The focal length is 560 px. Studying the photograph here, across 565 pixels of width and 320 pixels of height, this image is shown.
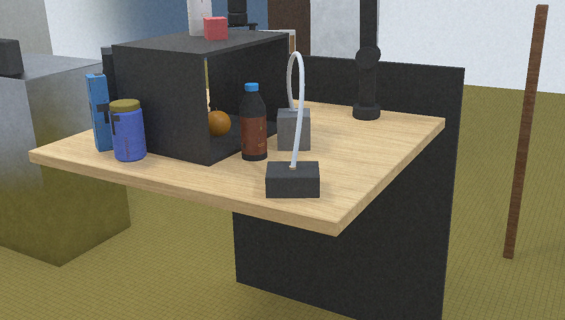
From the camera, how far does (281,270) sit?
7.228 feet

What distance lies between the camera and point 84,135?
147.4cm

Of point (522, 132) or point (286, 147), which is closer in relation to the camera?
point (286, 147)

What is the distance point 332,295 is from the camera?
2.113 metres

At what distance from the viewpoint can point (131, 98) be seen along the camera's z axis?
1.312 meters

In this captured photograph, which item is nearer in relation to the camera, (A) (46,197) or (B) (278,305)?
(B) (278,305)

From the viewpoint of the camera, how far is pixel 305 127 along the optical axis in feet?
4.279

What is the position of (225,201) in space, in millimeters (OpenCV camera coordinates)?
(-111, 81, 1095)

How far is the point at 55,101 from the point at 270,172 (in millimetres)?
1569

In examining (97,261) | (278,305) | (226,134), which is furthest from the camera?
(97,261)

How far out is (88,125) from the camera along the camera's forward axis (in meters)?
2.499

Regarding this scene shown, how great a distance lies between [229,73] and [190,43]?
0.274m

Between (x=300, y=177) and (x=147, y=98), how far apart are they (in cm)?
44.2

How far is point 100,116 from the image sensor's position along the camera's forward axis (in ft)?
4.338

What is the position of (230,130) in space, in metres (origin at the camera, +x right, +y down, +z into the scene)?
(-0.134, -0.077, 1.458)

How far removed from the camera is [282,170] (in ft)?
3.585

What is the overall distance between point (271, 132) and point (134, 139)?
350 mm
